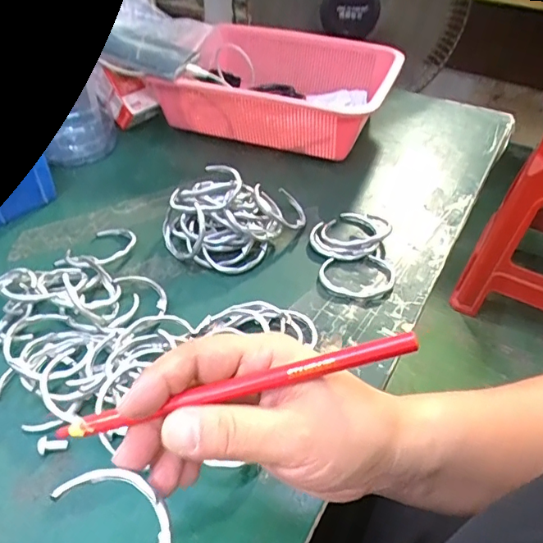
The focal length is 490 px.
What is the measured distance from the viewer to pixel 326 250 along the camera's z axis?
1.504ft

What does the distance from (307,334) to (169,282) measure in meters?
0.133

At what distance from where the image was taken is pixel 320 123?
52.4 cm

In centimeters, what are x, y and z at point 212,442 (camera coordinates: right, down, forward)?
(-2.4, 6.8, 19.6)

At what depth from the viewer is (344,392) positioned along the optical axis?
0.215 m

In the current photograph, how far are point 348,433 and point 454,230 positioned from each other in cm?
34.7

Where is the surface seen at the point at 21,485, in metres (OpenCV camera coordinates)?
(-0.152, 0.131, 0.299)

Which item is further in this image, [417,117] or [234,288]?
[417,117]

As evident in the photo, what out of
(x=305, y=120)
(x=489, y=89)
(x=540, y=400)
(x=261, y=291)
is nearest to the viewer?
(x=540, y=400)

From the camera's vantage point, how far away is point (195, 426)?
0.647 feet

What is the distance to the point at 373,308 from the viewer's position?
41.6 centimetres

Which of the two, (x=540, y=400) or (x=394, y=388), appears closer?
(x=540, y=400)

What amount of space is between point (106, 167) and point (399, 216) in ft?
1.134

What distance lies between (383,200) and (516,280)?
881mm

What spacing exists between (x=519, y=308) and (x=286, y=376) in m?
1.392

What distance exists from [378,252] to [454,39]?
1.558 feet

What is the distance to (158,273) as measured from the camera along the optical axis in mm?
441

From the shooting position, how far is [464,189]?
54.7 centimetres

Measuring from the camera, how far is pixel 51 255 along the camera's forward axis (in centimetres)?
45.7

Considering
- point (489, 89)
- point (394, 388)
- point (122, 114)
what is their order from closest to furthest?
point (122, 114), point (394, 388), point (489, 89)

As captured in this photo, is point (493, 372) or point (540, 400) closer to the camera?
point (540, 400)

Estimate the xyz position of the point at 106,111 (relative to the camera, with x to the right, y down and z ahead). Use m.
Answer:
(-0.201, -0.194, 0.596)

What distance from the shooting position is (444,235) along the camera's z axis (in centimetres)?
48.8
